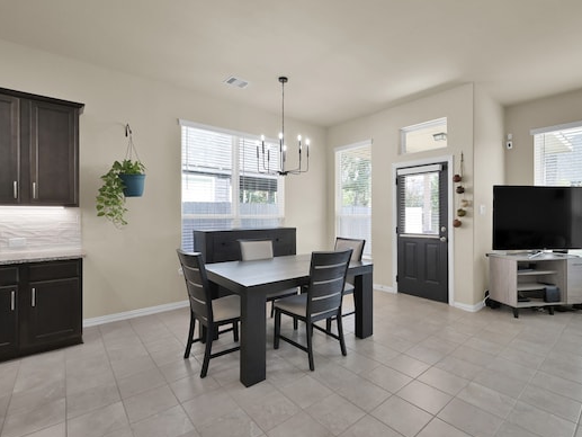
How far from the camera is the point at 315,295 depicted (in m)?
2.57

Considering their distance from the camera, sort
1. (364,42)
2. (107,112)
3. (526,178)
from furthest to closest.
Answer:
(526,178) → (107,112) → (364,42)

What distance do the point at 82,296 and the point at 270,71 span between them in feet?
11.0

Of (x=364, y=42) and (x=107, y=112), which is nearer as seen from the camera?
(x=364, y=42)

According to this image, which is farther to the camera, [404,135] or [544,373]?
[404,135]

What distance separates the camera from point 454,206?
4.17 metres

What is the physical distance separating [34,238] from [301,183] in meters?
3.84

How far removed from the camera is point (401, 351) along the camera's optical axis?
2.83 metres

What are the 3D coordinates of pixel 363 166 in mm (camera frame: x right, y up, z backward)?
(1357, 982, -5521)

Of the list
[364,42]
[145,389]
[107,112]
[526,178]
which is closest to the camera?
[145,389]

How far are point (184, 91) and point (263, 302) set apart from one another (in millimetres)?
3346

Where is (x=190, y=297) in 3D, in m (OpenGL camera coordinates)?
(-0.88, -0.70, -2.72)

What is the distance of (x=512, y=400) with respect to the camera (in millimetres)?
2066

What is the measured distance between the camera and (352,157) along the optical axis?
5699 mm

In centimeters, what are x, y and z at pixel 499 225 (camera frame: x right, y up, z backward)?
(283, -9, -395)

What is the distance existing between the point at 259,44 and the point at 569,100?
4.42m

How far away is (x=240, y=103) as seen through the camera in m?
4.71

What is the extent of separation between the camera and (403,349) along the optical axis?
2882mm

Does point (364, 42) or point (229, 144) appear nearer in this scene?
point (364, 42)

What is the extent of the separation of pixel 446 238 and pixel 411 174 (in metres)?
1.12

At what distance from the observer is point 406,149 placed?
484cm

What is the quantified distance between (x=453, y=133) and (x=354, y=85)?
1.56m

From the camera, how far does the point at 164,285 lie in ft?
13.6
